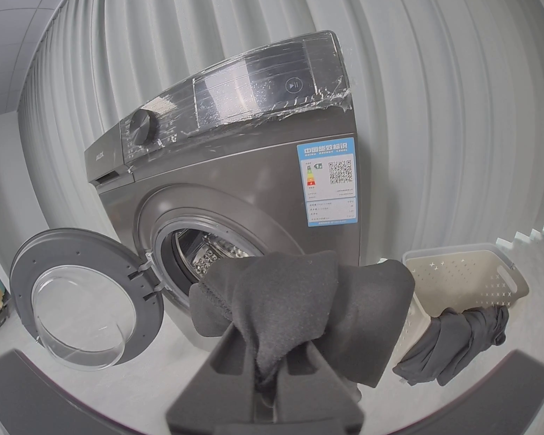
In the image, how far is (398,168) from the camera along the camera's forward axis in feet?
2.274

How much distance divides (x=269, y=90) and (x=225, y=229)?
0.214 m

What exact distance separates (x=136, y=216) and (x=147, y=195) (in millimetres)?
88

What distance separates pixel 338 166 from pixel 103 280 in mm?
552

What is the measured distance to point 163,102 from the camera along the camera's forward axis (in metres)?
0.213

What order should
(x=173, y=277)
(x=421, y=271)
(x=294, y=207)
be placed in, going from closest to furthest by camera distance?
(x=294, y=207) → (x=173, y=277) → (x=421, y=271)

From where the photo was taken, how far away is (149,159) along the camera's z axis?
0.848ft

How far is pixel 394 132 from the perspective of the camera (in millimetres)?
638

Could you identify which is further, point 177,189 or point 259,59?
point 177,189

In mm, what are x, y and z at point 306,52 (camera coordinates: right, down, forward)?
(41, -178, 152)

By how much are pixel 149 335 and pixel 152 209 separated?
40.2 cm

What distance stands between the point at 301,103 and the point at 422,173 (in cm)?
75.0

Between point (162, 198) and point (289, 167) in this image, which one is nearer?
point (289, 167)

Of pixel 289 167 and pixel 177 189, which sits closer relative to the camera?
pixel 289 167

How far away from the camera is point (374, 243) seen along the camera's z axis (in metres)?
0.814

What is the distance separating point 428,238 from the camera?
0.781 m

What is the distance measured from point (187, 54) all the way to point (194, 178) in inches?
32.19

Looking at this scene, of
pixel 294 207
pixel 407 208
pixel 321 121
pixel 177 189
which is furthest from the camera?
pixel 407 208

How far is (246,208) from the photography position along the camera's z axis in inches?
10.48

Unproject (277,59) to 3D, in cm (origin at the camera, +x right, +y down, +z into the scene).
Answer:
(0.9, -17.8, 16.2)

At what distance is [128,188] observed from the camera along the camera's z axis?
30.9 cm

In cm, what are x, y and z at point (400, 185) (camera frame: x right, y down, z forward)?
(58.1, -13.8, 71.5)

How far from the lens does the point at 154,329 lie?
1.406 feet
